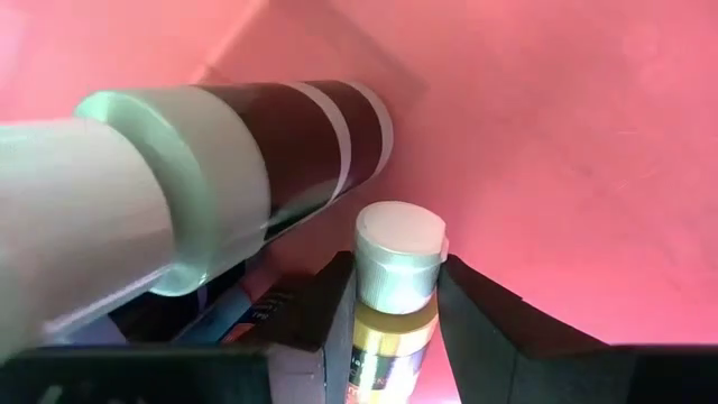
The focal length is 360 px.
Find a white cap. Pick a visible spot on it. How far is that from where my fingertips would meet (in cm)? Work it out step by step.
Where the fingertips would meet: at (396, 268), depth: about 11.0 cm
White cap: at (402, 242), depth: about 9.3 cm
Forward = object depth - fingertip depth = 9.3 - 11.0 = -1.7 cm
Right of the fingertips: about 0.0 cm
Down from the fingertips: about -0.9 cm
Straight-line distance = sqrt(forward^2 + right^2 + down^2) = sqrt((-1.7)^2 + 0.0^2 + (-0.9)^2) = 1.9 cm
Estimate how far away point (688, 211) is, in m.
0.097
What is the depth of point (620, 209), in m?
0.103
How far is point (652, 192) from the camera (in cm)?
9.9
